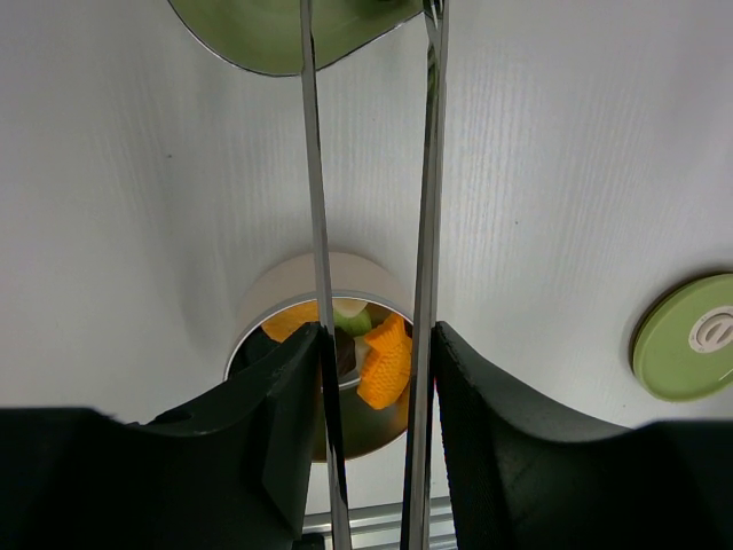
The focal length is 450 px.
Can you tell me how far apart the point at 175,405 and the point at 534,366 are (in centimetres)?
26.5

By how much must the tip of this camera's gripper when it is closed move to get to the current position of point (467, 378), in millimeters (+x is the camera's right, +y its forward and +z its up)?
(20, -52, -3)

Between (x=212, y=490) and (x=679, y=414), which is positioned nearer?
(x=212, y=490)

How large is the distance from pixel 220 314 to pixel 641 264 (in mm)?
293

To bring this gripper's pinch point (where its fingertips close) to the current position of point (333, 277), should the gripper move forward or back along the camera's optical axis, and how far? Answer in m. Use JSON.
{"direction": "forward", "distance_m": 0.093}

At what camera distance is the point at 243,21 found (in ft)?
0.674

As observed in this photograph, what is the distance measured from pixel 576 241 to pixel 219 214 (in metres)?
0.230

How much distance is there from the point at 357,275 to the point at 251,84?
0.114 m

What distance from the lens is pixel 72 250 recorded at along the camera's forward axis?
25.3 centimetres

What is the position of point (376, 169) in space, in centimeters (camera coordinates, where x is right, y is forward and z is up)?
(0.2, 25.9, 6.2)

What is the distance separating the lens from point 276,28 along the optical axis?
207 millimetres

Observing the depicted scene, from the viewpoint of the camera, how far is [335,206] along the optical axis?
0.869 feet

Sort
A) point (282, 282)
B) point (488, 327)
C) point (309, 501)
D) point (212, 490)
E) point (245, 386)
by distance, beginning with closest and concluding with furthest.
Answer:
point (212, 490), point (245, 386), point (282, 282), point (488, 327), point (309, 501)

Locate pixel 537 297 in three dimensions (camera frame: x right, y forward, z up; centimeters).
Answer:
(11.7, 31.6, -1.5)

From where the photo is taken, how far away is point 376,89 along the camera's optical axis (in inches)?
9.45

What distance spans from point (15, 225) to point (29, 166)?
36mm

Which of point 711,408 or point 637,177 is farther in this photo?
point 711,408

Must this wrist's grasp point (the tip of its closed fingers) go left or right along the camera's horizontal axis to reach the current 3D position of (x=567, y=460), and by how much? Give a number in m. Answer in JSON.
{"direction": "right", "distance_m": 0.018}

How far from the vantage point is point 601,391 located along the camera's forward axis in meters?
0.368

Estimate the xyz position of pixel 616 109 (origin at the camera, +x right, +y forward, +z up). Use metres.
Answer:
(0.145, 0.264, 0.099)

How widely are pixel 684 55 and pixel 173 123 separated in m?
0.289

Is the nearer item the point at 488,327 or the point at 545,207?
the point at 545,207

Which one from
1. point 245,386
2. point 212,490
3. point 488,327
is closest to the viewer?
point 212,490

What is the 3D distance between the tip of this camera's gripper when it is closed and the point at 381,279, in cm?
11.4

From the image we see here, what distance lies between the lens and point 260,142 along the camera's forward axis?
243 millimetres

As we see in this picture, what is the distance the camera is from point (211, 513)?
6.0cm

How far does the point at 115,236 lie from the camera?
25.4cm
